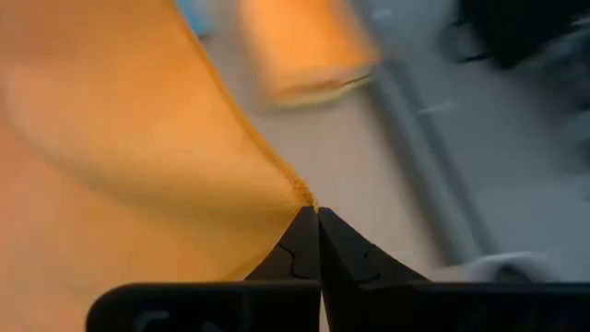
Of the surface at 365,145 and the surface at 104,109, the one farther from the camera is the surface at 365,145.
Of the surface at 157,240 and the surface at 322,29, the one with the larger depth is the surface at 322,29.
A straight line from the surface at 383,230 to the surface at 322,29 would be 12.1 in long.
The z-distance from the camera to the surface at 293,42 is 16.9 in.
